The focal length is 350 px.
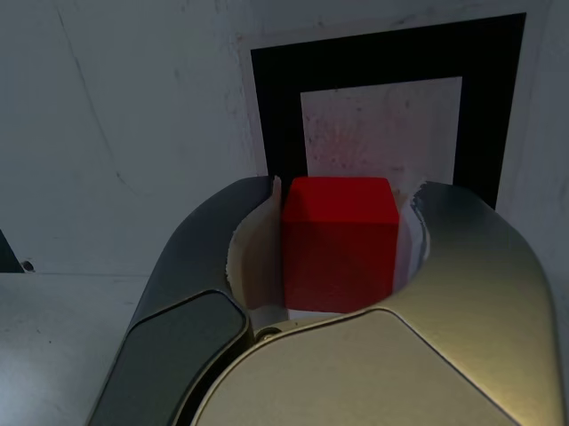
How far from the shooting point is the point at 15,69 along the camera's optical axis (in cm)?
15.8

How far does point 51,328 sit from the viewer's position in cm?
24.0

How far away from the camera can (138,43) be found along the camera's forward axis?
0.14 metres

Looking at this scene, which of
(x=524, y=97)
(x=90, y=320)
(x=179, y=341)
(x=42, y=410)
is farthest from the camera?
(x=42, y=410)

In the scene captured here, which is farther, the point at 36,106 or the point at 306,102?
the point at 36,106

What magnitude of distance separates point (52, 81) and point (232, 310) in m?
0.15

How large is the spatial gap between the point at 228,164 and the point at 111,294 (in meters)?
0.12

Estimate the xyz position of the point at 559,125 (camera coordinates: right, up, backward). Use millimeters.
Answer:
(105, 33, -130)

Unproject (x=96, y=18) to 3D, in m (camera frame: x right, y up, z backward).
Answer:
(-0.077, 0.081, -0.142)

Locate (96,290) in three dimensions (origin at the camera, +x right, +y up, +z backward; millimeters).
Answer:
(-116, -48, -215)

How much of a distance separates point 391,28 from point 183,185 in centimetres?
11.2

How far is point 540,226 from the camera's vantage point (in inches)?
5.84

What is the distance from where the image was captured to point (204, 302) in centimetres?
7.2

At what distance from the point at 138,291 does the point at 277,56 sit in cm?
15.6

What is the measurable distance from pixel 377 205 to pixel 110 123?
0.416ft

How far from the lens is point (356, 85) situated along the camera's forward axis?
13.6 cm

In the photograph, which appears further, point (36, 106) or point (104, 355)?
point (104, 355)

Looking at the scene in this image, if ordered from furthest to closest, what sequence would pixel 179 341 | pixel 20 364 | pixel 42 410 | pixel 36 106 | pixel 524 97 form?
pixel 42 410 > pixel 20 364 > pixel 36 106 > pixel 524 97 > pixel 179 341

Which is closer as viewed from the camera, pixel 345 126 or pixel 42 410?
pixel 345 126

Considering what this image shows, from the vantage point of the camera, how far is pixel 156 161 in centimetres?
16.7

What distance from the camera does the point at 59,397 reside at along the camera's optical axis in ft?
0.92

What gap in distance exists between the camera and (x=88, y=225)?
0.19m

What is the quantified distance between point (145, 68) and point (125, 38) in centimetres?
1.3
